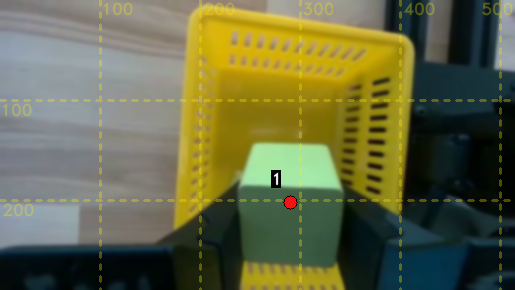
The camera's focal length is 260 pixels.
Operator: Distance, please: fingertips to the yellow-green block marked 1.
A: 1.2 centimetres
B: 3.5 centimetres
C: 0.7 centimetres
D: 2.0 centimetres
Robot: B
